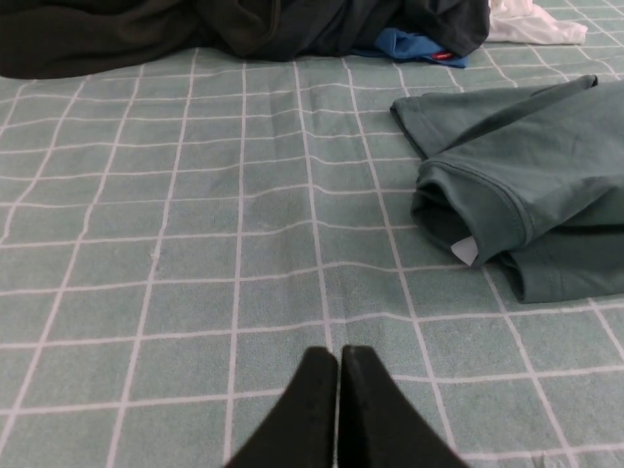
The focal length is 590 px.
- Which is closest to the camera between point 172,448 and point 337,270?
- point 172,448
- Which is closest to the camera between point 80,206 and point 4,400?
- point 4,400
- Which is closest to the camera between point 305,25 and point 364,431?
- point 364,431
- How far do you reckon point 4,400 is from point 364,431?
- 23.6cm
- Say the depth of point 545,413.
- 25.4cm
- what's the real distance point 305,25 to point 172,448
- 41.1cm
